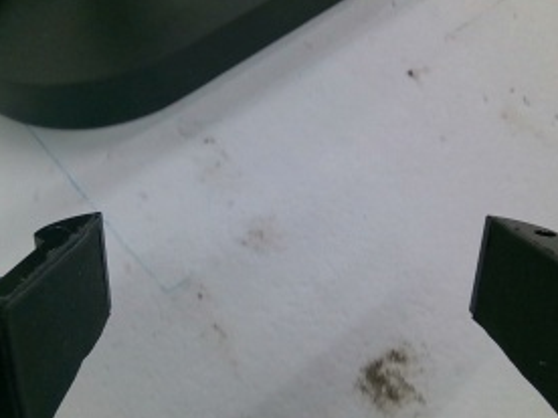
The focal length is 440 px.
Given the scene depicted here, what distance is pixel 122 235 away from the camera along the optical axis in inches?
7.09

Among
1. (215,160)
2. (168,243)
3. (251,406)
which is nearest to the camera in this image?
(251,406)

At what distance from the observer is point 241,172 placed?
0.200 m

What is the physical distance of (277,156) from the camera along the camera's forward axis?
206 millimetres

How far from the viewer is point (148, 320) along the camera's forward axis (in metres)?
0.164

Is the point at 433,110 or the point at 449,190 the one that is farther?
the point at 433,110

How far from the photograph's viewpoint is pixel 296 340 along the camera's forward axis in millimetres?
164

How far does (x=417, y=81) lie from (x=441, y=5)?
0.227 ft

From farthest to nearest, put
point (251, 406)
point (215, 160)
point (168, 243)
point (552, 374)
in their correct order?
point (215, 160) → point (168, 243) → point (251, 406) → point (552, 374)

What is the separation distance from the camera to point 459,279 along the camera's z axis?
0.182 meters

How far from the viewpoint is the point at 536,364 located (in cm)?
8.4

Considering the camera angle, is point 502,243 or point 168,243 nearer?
point 502,243

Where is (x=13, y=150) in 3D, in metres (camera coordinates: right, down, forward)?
(-0.125, -0.028, 0.197)

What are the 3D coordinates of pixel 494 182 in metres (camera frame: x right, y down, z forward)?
(0.098, -0.012, 0.207)

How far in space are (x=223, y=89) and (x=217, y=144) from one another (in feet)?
0.114

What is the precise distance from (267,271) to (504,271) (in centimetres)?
9.9

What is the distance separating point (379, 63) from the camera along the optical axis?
0.241 meters

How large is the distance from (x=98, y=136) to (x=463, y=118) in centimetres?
18.0

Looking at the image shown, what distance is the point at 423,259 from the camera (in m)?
0.185

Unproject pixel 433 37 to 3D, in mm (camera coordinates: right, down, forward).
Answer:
(86, -97, 254)

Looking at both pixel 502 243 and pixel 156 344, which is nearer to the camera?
pixel 502 243

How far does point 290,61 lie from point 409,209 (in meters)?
0.103

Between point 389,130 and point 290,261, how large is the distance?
3.39 inches
